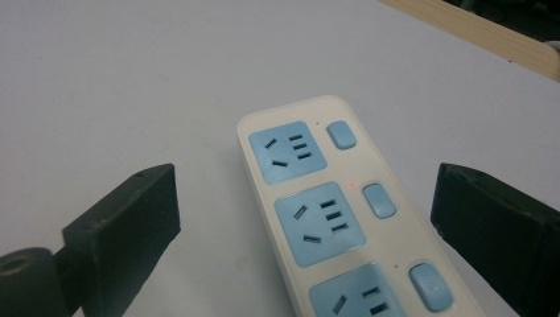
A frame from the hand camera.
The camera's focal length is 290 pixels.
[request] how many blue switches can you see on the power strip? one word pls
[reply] Three
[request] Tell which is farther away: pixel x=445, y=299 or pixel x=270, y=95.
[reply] pixel x=270, y=95
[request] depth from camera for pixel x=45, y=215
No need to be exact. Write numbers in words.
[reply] one hundred sixty-one millimetres
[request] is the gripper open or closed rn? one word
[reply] Open
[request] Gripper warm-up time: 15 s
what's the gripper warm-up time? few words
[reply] 15 s
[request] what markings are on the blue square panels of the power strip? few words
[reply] Dark slots for plug pins
